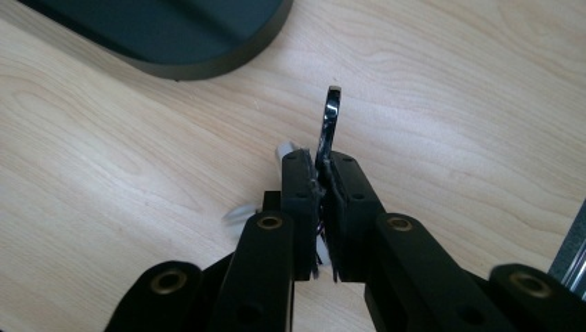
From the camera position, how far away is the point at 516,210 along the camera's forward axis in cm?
20.7

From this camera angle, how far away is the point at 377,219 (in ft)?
0.248

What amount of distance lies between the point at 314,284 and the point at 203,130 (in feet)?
0.421

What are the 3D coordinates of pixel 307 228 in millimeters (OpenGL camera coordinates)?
(4, -17, -80)

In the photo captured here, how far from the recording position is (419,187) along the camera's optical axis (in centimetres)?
20.6

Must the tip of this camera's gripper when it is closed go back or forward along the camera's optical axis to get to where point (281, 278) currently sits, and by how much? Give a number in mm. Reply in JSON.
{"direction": "back", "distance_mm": 56}

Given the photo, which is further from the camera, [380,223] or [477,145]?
[477,145]

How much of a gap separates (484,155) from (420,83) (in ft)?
0.220

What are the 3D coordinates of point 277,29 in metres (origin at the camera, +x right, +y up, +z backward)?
(-0.010, 0.092, -0.204)

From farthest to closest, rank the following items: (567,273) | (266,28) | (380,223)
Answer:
(567,273), (266,28), (380,223)

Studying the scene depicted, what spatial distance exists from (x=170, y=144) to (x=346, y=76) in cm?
13.0

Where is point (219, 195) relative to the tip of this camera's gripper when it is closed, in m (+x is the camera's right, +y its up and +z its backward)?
(-0.059, -0.014, -0.092)

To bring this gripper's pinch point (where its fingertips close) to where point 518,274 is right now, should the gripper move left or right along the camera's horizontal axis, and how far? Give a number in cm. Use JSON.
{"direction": "right", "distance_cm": 3.6}

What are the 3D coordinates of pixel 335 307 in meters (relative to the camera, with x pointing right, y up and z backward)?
(0.029, -0.095, -0.201)

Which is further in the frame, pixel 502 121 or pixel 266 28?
pixel 502 121

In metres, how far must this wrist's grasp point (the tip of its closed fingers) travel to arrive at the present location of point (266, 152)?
0.099

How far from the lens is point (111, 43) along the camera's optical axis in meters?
0.207

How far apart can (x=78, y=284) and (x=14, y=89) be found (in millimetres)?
141

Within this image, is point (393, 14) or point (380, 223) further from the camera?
point (393, 14)

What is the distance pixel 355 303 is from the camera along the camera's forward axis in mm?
201

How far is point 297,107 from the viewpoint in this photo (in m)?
0.208

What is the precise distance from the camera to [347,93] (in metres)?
0.209

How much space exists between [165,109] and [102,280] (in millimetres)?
122

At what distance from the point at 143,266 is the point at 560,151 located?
299mm

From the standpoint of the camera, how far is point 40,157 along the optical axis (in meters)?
0.204

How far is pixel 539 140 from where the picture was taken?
21.0 cm

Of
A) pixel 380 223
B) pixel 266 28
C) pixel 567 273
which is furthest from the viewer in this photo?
pixel 567 273
